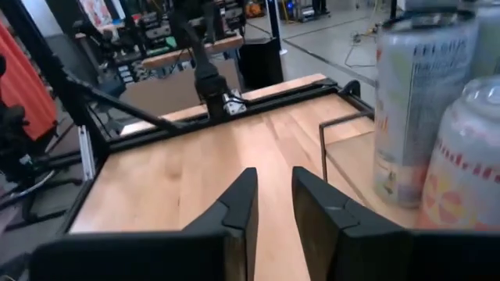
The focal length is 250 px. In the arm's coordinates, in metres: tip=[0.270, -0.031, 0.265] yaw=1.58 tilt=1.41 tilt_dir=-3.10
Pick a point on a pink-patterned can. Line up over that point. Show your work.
Pink-patterned can: at (469, 172)
Going straight down, the gripper lands: below the picture
Offset right in the picture ≈ 0.098 m
Offset up in the picture ≈ 0.019 m
Picture right, in the arm's axes = (cos(yaw), sin(yaw)) = (cos(1.58), sin(1.58)) = (-0.009, 1.000)
Picture up, in the arm's axes = (-sin(yaw), cos(yaw)) = (-1.000, -0.009)
Move = offset right × picture right + offset up × picture up = 0.098 × (-0.009, 1.000) + 0.019 × (-1.000, -0.009) = (-0.020, 0.098) m
Goal = tip + move = (0.270, -0.031) + (-0.020, 0.098) = (0.250, 0.067) m
Distance to move = √((-0.020)² + 0.098²) = 0.100 m
Lined up before the move (within 0.02 m)? 0.100 ≥ 0.02, so no
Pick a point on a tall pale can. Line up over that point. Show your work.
Tall pale can: at (419, 109)
Going straight down, the gripper lands: below the picture
Offset right in the picture ≈ 0.104 m
Offset up in the picture ≈ 0.075 m
Picture right, in the arm's axes = (cos(yaw), sin(yaw)) = (cos(1.58), sin(1.58)) = (-0.009, 1.000)
Picture up, in the arm's axes = (-sin(yaw), cos(yaw)) = (-1.000, -0.009)
Move = offset right × picture right + offset up × picture up = 0.104 × (-0.009, 1.000) + 0.075 × (-1.000, -0.009) = (-0.076, 0.103) m
Goal = tip + move = (0.270, -0.031) + (-0.076, 0.103) = (0.194, 0.072) m
Distance to move = √((-0.076)² + 0.103²) = 0.128 m
Lined up before the move (within 0.02 m)? 0.128 ≥ 0.02, so no
